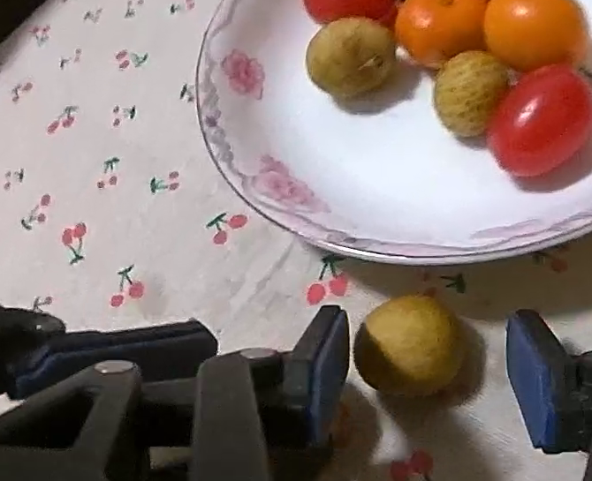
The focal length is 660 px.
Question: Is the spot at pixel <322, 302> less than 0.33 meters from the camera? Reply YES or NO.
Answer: YES

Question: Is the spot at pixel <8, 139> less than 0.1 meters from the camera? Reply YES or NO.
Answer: NO

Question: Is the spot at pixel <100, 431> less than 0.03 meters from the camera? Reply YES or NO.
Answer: NO

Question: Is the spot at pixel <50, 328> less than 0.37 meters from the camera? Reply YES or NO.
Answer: YES

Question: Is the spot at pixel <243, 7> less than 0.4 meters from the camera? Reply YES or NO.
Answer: YES

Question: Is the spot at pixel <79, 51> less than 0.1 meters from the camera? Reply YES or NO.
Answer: NO

